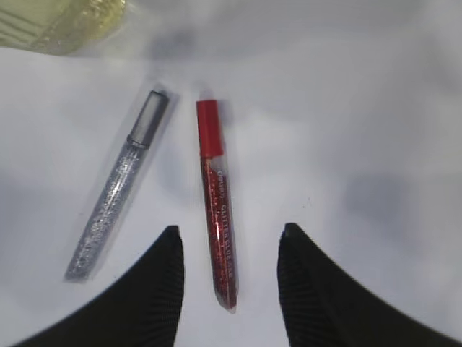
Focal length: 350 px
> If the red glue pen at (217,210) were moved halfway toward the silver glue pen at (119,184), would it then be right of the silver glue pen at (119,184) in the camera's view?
yes
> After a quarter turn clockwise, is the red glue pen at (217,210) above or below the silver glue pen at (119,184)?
below
